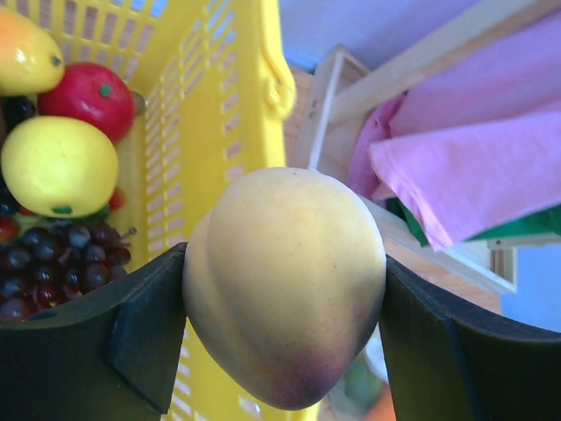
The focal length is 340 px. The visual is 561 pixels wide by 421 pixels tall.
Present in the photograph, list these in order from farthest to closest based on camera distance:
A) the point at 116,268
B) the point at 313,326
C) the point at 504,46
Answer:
1. the point at 504,46
2. the point at 116,268
3. the point at 313,326

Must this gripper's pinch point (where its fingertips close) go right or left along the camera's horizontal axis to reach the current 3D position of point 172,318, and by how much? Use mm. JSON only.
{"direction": "left", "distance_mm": 37}

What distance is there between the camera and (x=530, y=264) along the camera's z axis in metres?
0.765

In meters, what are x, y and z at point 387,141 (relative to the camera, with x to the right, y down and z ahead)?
(0.104, -0.073, 0.349)

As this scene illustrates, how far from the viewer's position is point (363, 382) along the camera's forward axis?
43.4 centimetres

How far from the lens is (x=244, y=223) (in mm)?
106

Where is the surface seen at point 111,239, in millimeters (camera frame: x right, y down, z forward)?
(-160, 23, 312)

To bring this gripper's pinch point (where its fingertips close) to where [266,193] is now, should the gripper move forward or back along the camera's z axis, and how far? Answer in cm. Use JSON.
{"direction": "back", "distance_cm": 3.8}

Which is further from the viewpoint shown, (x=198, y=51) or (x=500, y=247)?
(x=500, y=247)

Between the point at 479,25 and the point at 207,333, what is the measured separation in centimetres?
35.6

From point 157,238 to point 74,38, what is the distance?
193 millimetres

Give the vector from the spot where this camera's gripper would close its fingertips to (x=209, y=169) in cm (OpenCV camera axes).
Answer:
(-5.4, -5.0, 9.9)

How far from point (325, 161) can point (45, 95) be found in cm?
36.6

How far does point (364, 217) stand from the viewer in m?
0.116

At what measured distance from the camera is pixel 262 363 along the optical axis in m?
0.102

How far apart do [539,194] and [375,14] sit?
13.33 inches

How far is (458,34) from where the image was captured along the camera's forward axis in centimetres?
33.0

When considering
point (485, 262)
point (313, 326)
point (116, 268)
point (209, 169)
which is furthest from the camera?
point (485, 262)

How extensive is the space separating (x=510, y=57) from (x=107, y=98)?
1.420 feet

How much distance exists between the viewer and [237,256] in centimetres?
10.3

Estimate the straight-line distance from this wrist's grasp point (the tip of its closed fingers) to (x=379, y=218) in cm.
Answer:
39.6

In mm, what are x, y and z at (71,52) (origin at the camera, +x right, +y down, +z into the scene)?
(-198, -149, 313)

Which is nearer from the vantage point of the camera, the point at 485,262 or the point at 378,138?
the point at 378,138

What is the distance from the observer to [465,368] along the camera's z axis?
6.9 cm

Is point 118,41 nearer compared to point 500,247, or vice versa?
point 118,41

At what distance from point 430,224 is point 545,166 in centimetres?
10.9

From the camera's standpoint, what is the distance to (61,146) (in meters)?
0.251
